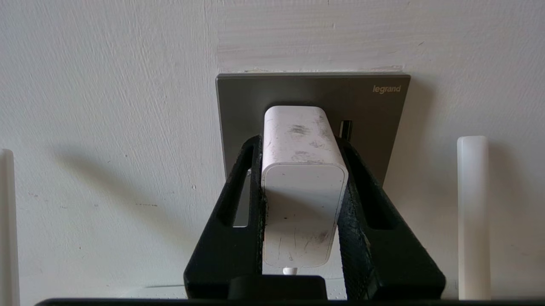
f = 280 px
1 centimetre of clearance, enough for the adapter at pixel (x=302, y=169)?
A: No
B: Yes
A: No
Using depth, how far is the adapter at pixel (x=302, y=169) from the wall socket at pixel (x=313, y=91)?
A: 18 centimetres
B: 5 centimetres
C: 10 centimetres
B: 5 centimetres
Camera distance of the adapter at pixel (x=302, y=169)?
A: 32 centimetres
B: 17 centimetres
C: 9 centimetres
C: 9 centimetres
